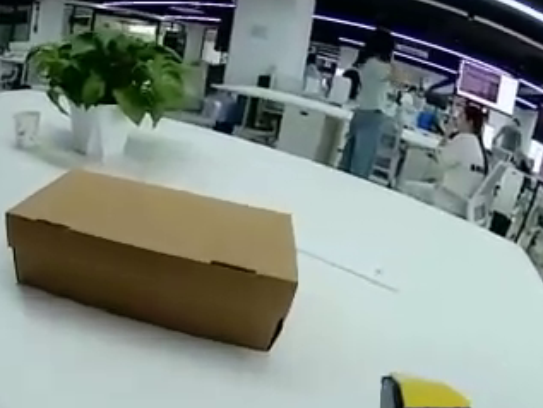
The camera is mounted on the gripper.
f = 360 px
Operator: Ranking point (382,76) and point (31,355) by distance from the camera, which comes out farther? Use a full sentence.
Robot: Measured from the camera, the farther of point (382,76) and point (31,355) is point (382,76).
Operator: I want to know how far point (202,136) is from the camera. Use a full sentence.
Robot: From the viewpoint of this photo, point (202,136) is 1.17 meters away.
Operator: Nearer to camera: point (149,47), or point (423,112)? Use a full sentence.
Robot: Depth-wise, of point (149,47) and point (423,112), the nearer is point (149,47).
Operator: What distance separates point (353,43) from the camera? Use a full sentence.
Robot: The estimated depth of point (353,43) from the camera is 6.09 meters.
